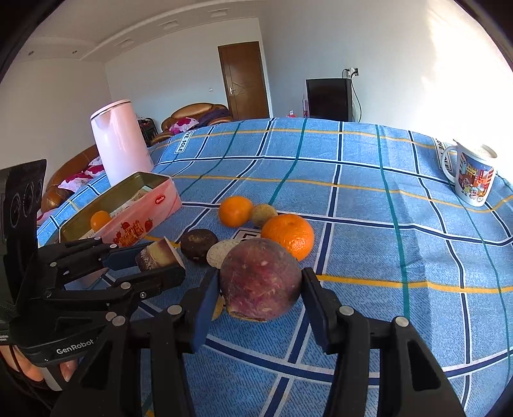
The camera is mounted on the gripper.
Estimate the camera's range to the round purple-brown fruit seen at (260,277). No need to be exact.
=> 95 millimeters
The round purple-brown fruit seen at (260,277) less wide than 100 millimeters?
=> Yes
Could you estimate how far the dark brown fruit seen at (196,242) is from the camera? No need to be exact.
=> 179 millimeters
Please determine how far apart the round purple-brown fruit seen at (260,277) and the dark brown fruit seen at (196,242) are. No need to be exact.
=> 104 millimeters
